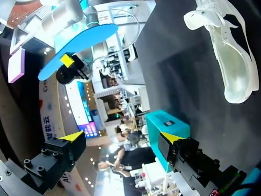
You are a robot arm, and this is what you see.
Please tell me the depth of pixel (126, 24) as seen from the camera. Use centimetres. 129.3 cm
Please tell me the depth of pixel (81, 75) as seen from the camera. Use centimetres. 30.3 cm
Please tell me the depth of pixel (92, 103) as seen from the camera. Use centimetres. 662.2 cm
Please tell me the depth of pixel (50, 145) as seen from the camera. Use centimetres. 5.4 cm
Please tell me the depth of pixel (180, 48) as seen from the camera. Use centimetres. 36.4 cm
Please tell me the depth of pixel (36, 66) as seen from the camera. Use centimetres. 368.2 cm
